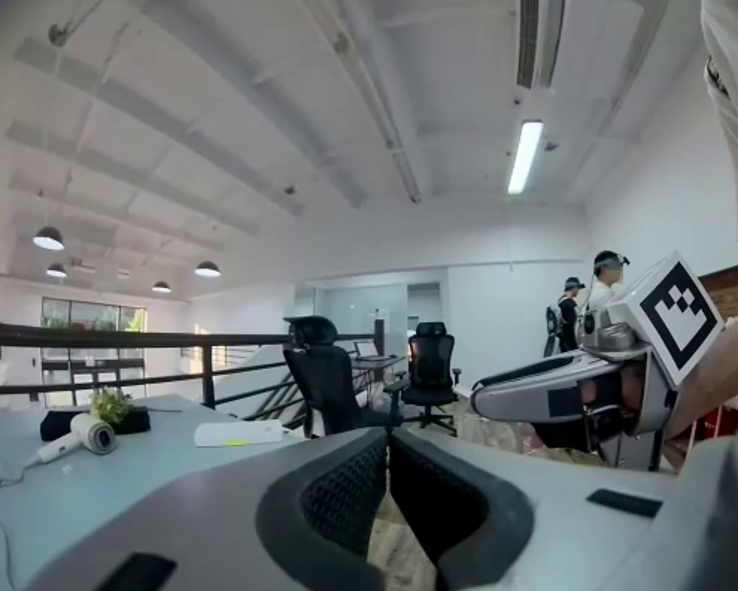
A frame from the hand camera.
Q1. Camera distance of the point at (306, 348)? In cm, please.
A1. 108.3 centimetres or so.

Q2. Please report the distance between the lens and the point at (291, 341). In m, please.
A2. 1.103 metres, roughly.

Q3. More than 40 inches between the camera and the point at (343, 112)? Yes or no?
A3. Yes

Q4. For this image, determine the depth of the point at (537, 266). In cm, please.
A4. I'd estimate 311.8 centimetres.

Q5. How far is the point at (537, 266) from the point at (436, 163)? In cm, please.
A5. Just about 230.6 centimetres.

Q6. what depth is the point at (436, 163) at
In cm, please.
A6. Looks like 314.6 centimetres.

